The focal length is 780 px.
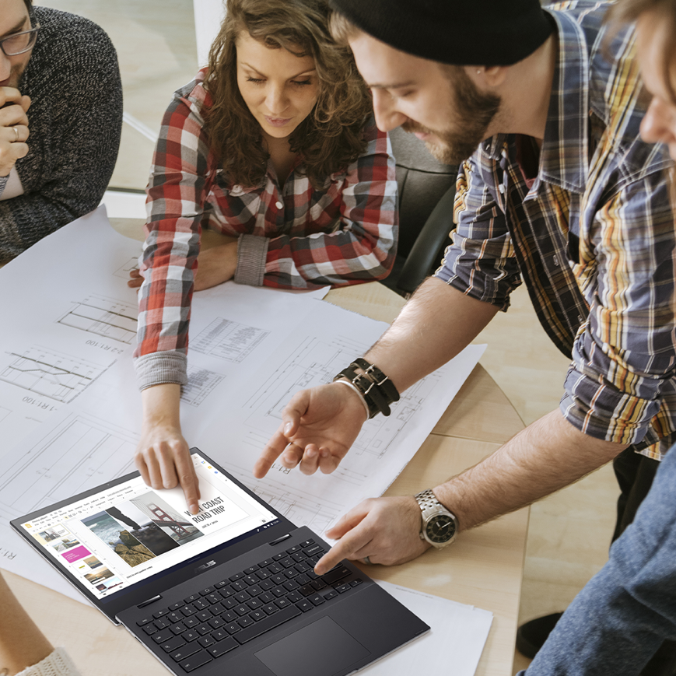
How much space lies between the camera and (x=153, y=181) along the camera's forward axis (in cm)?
147

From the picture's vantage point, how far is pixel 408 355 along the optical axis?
1.24 m

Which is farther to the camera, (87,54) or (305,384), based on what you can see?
(87,54)

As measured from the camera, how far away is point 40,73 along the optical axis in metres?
1.65

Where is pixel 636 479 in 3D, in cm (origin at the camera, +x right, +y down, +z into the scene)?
(54, 26, 144)

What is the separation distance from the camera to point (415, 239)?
77.7 inches

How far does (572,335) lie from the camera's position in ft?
4.10

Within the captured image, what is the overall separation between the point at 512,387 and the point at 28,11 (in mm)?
1756

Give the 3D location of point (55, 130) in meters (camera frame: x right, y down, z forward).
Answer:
(-0.61, -0.45, 1.69)

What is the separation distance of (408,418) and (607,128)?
527 mm

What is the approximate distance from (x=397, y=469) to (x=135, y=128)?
2.99 metres

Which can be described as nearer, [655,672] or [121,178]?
[655,672]

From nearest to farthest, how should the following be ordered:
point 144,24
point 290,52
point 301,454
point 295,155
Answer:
point 301,454
point 290,52
point 295,155
point 144,24

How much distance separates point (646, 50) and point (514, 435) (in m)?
0.67

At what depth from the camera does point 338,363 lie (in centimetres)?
134

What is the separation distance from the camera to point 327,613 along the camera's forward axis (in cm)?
93

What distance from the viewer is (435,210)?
71.0 inches

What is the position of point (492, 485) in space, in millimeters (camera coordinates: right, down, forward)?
(204, 196, 1038)

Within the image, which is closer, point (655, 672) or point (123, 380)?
point (123, 380)

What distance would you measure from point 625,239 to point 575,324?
1.12ft

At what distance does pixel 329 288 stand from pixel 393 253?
181 millimetres

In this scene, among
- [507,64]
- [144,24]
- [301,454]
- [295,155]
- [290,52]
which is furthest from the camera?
[144,24]

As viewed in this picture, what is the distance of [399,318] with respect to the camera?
1.30 m
